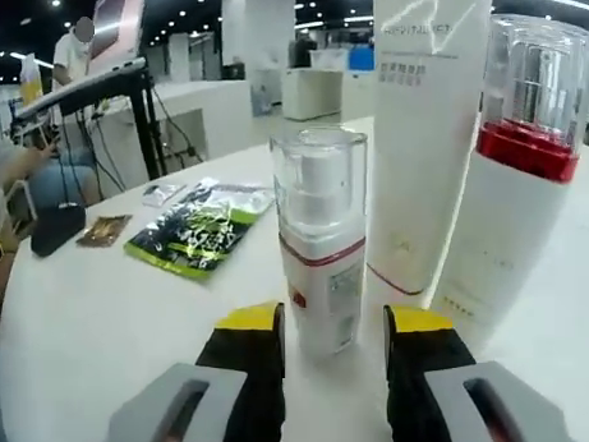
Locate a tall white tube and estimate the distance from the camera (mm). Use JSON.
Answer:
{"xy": [426, 130], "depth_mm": 91}

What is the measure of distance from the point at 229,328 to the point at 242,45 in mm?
4710

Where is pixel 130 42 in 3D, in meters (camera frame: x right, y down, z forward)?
(-0.314, -0.300, 0.343)

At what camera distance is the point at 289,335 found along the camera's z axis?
16.2cm

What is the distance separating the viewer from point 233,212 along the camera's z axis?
0.930 ft

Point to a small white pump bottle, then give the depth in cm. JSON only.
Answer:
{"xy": [321, 259], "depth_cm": 9.7}

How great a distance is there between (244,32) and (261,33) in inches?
11.82

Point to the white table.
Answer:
[100,335]

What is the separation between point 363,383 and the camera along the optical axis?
128 mm

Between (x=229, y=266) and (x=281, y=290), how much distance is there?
0.05 meters

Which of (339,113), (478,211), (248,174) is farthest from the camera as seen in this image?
(339,113)

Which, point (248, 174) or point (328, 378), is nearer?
point (328, 378)

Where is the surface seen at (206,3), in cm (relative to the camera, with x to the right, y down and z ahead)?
(-199.7, -421.2, 391.3)

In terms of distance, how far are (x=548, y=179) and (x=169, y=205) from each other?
348 mm

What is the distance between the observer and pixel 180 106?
154.4 centimetres

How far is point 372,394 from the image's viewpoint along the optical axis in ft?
0.40

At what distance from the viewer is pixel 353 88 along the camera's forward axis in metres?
2.48

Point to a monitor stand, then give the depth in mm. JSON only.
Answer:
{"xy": [138, 105], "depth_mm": 552}

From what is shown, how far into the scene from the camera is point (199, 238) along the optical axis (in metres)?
0.25

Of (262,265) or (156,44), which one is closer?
(262,265)

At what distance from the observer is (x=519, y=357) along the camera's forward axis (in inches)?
4.34
